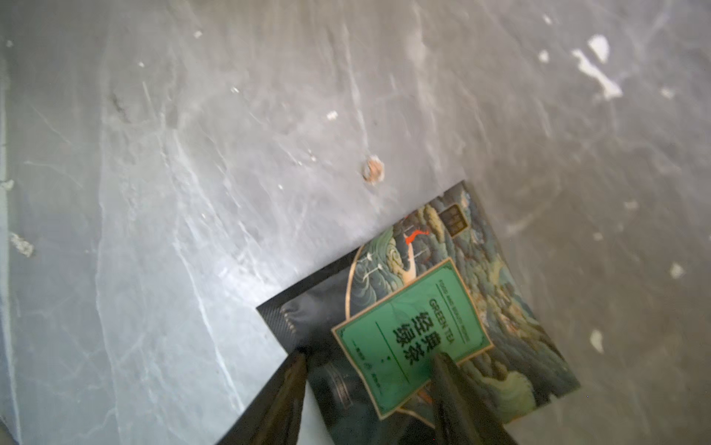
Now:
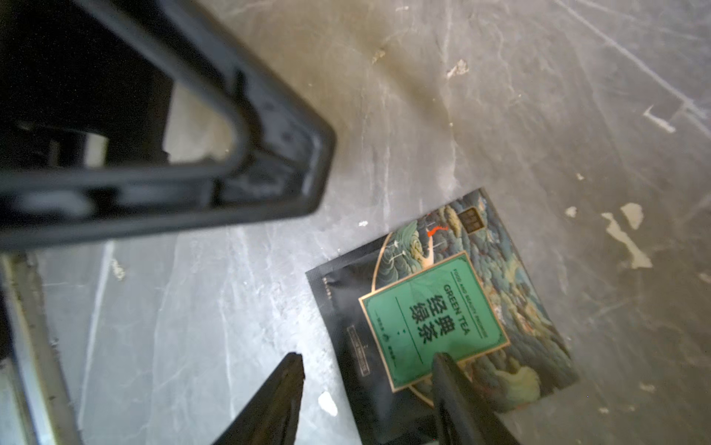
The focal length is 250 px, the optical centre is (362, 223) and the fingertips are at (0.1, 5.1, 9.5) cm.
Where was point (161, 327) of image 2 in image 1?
[104, 295]
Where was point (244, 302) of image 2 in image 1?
[207, 237]
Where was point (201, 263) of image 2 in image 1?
[139, 207]
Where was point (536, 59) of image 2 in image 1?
out of view
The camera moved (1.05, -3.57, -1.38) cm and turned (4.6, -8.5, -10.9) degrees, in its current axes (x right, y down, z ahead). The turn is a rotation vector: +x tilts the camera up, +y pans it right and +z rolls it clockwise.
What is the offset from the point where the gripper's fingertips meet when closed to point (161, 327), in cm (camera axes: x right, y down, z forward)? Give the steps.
Match in image 1: (104, 295)
Lens distortion: small
Without the rotation = (104, 295) rotated by (-4.6, 8.5, 10.9) degrees = (158, 265)
Disparity in y = 265 - 327 = -62 px
Pixels from centre = 265 - 223 = 42 px
Depth = (focal length * move down - pixels from centre * move ahead) / disparity = (250 * (-3.57) - 42 * (-1.38)) / (-62) = (-892.5 - (-57.96)) / (-62) = -834.54 / (-62) = 13.5 cm
Right of the camera ~ -10.9 cm
Down from the camera ~ 5.2 cm
Offset = (right, down, depth) - fingertips = (-10.9, 5.2, 13.5) - (0.1, 5.1, 9.5) = (-11.0, 0.1, 4.0) cm
Between the fingers? no
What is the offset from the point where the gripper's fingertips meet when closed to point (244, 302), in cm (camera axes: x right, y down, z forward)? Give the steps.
Match in image 1: (207, 237)
Lens distortion: small
Without the rotation = (207, 237) rotated by (-4.6, 8.5, 10.9) degrees = (252, 231)
Disparity in y = 231 - 302 = -71 px
Pixels from centre = 231 - 223 = 8 px
Depth = (focal length * move down - pixels from centre * move ahead) / disparity = (250 * (-3.57) - 8 * (-1.38)) / (-71) = (-892.5 - (-11.04)) / (-71) = -881.46 / (-71) = 12.4 cm
Right of the camera ~ -5.9 cm
Down from the camera ~ 3.6 cm
Offset = (right, down, depth) - fingertips = (-5.9, 3.6, 12.4) - (0.1, 5.1, 9.5) = (-6.0, -1.5, 2.9) cm
Between the fingers? no
